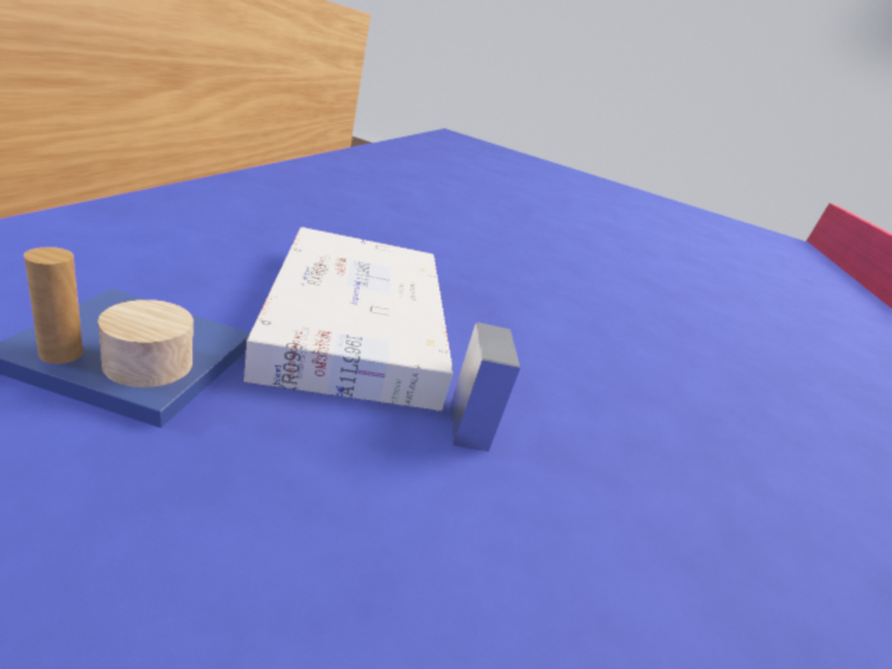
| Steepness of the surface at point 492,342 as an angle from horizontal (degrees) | 0 |
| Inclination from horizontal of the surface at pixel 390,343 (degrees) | 0 |
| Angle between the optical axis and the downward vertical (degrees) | 62 |
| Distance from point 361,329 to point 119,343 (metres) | 0.144 |
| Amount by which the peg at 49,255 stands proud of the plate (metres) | 0.061 |
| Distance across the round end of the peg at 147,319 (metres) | 0.047 |
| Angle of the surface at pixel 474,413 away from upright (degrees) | 0 |
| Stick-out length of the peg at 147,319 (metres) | 0.030 |
